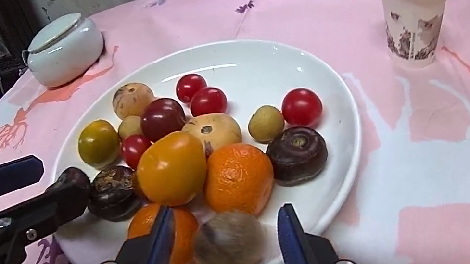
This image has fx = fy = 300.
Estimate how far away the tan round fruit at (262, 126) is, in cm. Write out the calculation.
Physical span ≈ 2.8 cm
Opposite edges: (252, 137), (279, 110)
Apparent span = √((279 - 252)² + (137 - 110)²) = 38 px
Distance from the camera = focal length · physical span / apparent span = 300 · 2.8 / 38 = 22.1 cm
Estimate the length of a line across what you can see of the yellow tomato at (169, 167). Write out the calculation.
Physical span ≈ 3.8 cm
Opposite edges: (139, 161), (205, 174)
Apparent span = √((205 - 139)² + (174 - 161)²) = 67 px
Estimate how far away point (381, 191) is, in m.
0.176
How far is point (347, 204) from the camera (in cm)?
18.0
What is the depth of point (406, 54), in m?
0.240
